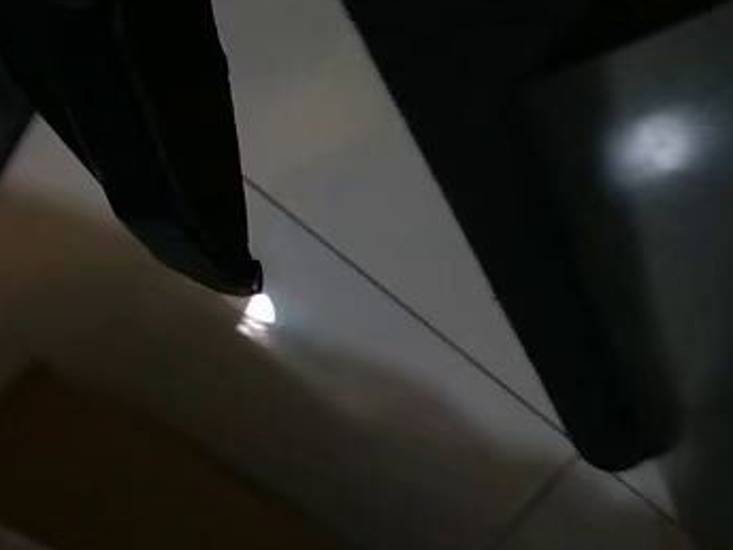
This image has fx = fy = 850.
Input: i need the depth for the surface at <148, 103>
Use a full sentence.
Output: Looking through the camera, the surface at <148, 103> is about 3.1 inches away.
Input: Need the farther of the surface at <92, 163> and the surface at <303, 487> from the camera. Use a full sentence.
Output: Of the two, the surface at <92, 163> and the surface at <303, 487>, the farther is the surface at <303, 487>.
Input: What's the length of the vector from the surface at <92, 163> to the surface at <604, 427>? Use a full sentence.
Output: The distance separating the surface at <92, 163> and the surface at <604, 427> is roughly 28.8 inches.
